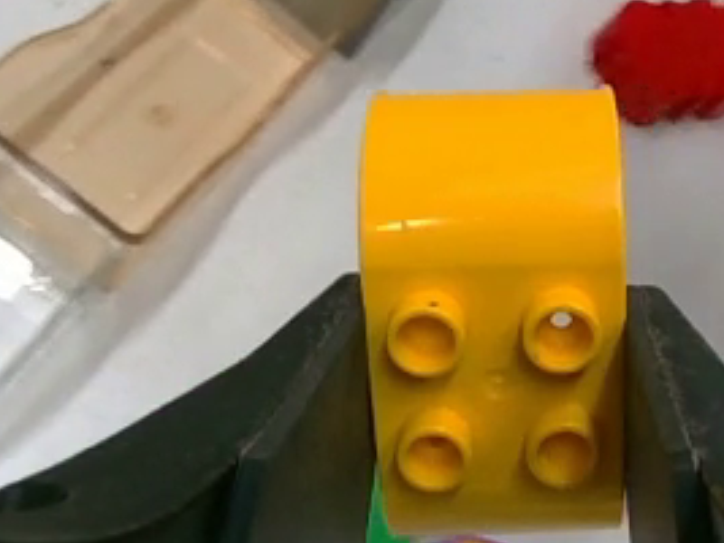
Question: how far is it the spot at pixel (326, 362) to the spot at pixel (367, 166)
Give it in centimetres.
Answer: 2.7

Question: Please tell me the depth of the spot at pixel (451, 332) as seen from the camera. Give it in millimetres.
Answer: 128

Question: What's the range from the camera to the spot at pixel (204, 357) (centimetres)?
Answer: 44.9

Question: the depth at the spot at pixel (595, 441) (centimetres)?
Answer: 12.7

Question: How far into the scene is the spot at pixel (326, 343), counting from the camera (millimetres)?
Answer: 120

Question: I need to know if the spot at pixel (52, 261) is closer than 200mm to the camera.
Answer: Nope.

